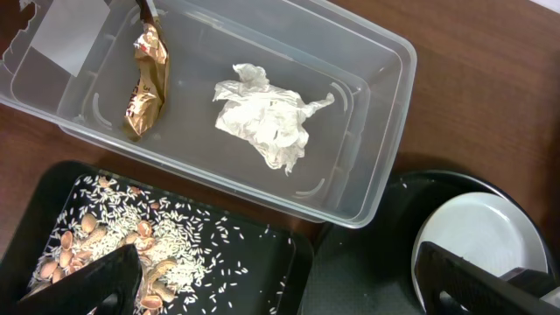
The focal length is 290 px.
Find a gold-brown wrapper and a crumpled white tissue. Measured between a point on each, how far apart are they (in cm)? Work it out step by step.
Gold-brown wrapper: pixel (144, 83), depth ≈ 29.2 cm
Crumpled white tissue: pixel (262, 122), depth ≈ 29.8 cm
Offset across the image ≈ 12.8 cm
Depth offset = 29.8 - 29.2 = 0.6 cm
Total distance = √(offset across the image² + depth offset²) = √(12.8² + 0.6²) = 12.8 cm
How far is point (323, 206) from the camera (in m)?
0.337
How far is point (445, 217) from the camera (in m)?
0.364
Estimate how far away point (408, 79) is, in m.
0.267
